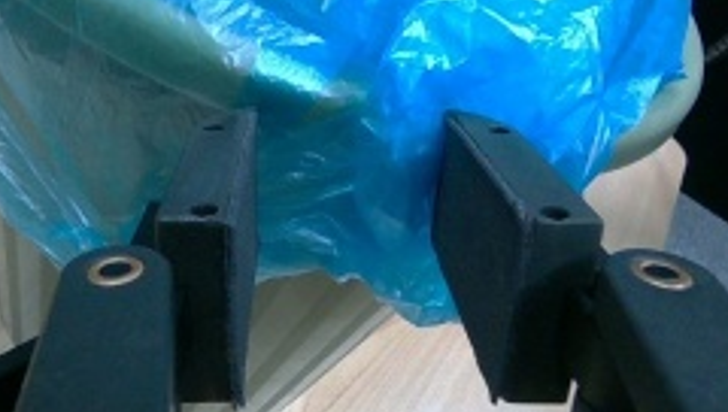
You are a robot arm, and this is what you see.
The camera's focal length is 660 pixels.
estimated 3D distance, pixel [726, 171] to pixel [665, 171] (mm): 914
pixel [626, 268] depth from viewpoint (mm): 75
point-to-point distance pixel [468, 7]–pixel [589, 228] (mm): 54
closer to viewer pixel [726, 171] vs pixel [104, 328]: pixel [104, 328]
pixel [104, 328]–pixel [626, 268] distance (mm): 54
